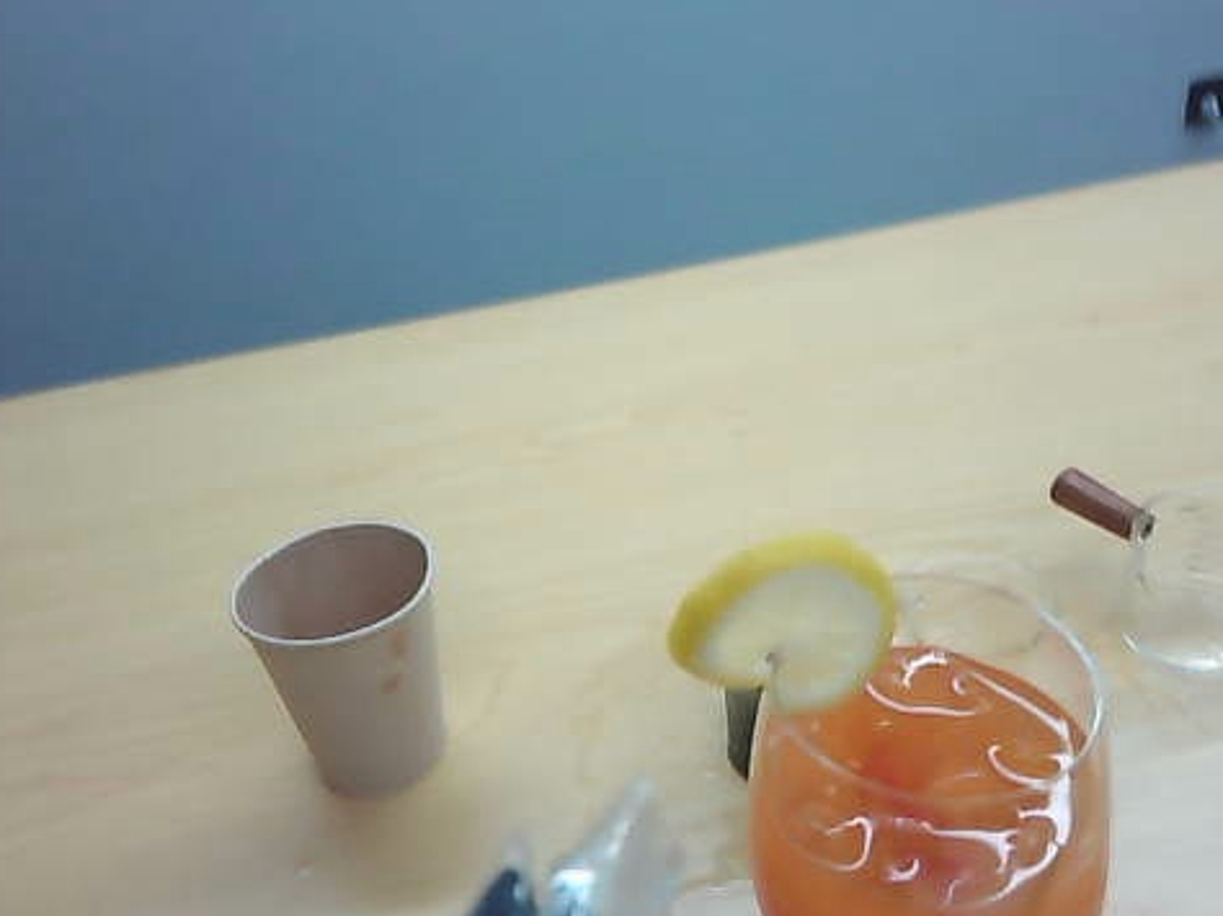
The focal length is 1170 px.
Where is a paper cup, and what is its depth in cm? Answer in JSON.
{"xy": [347, 651], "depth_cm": 42.8}
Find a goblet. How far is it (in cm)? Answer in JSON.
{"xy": [930, 850], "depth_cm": 22.5}
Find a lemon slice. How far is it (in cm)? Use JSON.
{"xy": [785, 615], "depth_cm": 24.6}
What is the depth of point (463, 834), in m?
0.462
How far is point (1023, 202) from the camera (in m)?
0.928
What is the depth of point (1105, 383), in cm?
69.8
